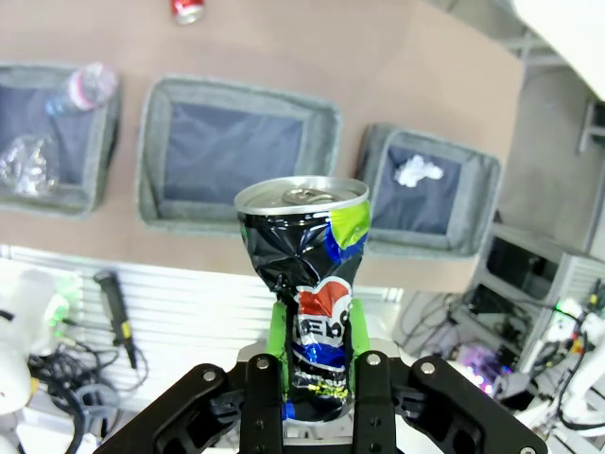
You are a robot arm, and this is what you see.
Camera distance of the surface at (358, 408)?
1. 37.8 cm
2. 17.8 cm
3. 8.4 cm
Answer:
3.
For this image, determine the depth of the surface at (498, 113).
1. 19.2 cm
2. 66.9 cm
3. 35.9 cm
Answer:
2.
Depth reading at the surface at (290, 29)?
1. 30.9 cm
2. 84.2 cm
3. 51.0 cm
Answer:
3.
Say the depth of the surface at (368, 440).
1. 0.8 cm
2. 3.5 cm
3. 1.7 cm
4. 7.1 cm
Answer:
4.
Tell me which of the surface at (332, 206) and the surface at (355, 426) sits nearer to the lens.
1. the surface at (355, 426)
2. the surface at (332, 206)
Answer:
1.
